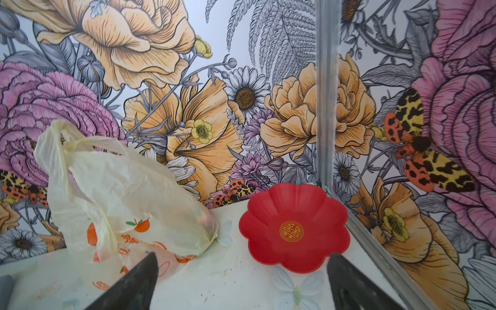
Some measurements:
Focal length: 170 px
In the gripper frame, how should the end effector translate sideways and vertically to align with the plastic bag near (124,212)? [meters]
0.203 left and 0.119 down
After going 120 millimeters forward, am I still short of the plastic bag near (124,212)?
Yes
